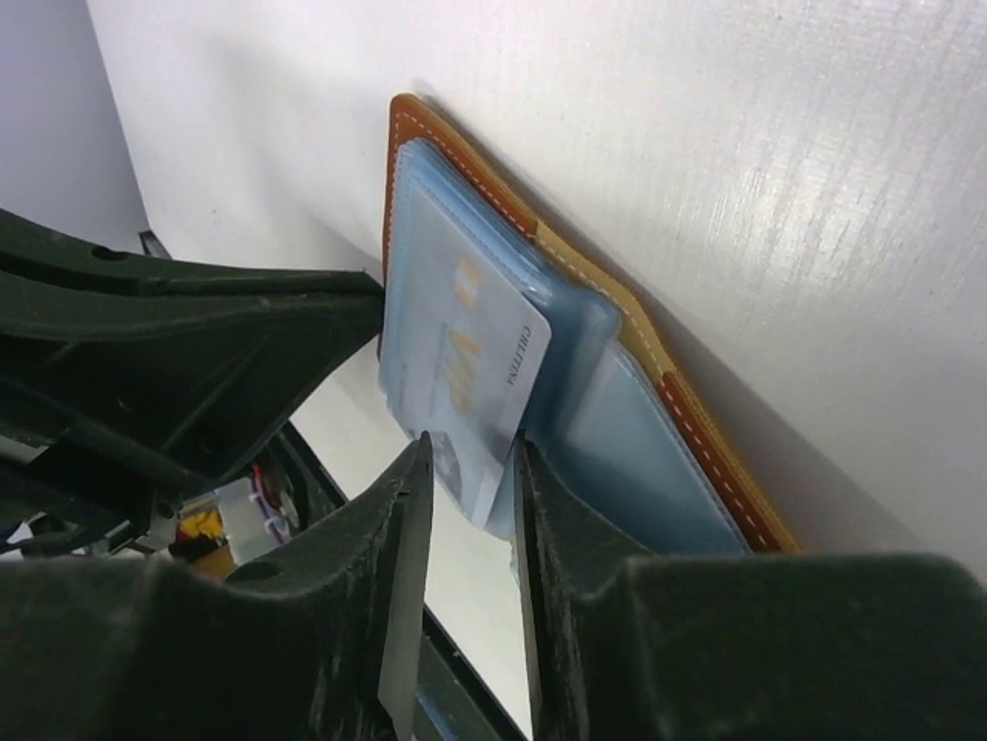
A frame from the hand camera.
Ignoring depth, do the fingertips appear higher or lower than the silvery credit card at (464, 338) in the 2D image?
In the 2D image, the fingertips appear lower than the silvery credit card at (464, 338).
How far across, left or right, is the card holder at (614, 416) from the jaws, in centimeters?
Best guess: 2.8 cm right.
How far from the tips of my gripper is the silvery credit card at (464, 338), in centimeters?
I estimate 2.8 cm.
